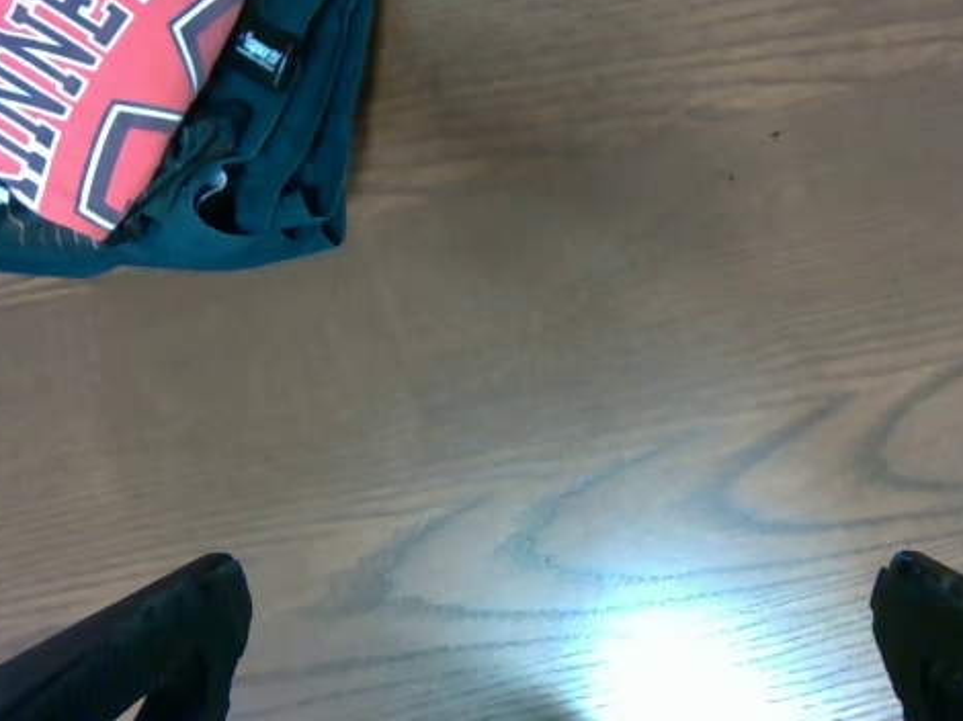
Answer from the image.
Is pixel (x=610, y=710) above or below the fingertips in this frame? Pixel (x=610, y=710) appears below the fingertips in the frame.
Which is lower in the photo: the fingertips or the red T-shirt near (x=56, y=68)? In the photo, the fingertips appear lower than the red T-shirt near (x=56, y=68).
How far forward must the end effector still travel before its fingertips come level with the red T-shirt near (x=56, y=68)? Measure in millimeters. Projected onto the approach axis, the distance from the fingertips to the red T-shirt near (x=56, y=68) comes to 246 millimeters.
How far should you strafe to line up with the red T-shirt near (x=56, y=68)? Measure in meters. The TCP must translate sideways to align with the red T-shirt near (x=56, y=68), by 0.225 meters to the left.
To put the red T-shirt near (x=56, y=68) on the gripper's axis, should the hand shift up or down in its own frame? In the end effector's frame, pointing straight at the red T-shirt near (x=56, y=68) requires the gripper to move up.
